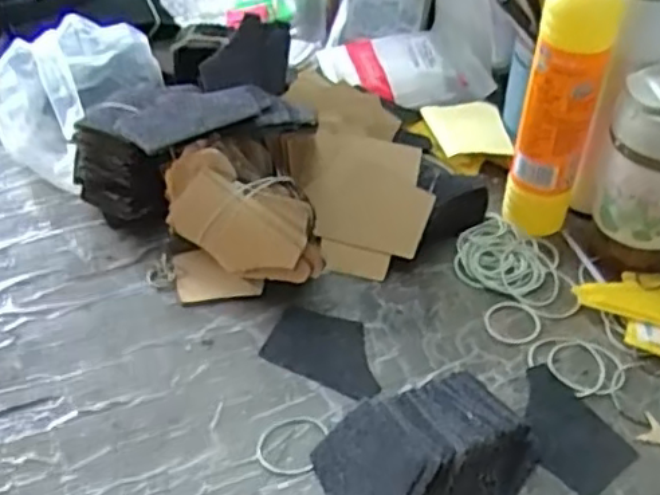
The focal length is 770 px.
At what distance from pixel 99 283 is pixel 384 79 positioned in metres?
0.346

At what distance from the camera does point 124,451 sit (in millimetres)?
495

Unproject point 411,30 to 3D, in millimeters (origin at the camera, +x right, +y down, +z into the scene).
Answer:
(86, -230, 817)

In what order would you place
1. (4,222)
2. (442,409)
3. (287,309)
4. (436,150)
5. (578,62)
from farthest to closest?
(436,150) > (4,222) > (287,309) > (578,62) > (442,409)

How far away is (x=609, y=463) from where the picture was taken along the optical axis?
484mm

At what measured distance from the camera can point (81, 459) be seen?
48.9 centimetres

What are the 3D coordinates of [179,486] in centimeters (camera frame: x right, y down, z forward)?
(-9.2, 14.7, 47.5)

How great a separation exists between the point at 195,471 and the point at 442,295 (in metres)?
0.229

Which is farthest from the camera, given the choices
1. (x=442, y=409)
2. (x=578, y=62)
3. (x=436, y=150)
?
(x=436, y=150)

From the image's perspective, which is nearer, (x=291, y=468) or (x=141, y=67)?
(x=291, y=468)

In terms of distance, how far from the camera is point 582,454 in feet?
1.596

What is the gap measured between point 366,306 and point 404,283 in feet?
0.134

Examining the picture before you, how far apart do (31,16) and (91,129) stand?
221 mm

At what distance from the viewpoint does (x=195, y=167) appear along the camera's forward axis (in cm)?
56.6

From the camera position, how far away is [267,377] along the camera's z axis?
0.538m

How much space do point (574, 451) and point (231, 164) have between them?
307 millimetres

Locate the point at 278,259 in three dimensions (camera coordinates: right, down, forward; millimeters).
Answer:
(-37, 9, 554)

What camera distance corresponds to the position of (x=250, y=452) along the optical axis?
1.612ft

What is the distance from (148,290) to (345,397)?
7.20 inches

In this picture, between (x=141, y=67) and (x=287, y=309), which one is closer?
(x=287, y=309)

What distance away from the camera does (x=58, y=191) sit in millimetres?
669

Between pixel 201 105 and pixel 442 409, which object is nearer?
pixel 442 409

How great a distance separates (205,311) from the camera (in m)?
0.585
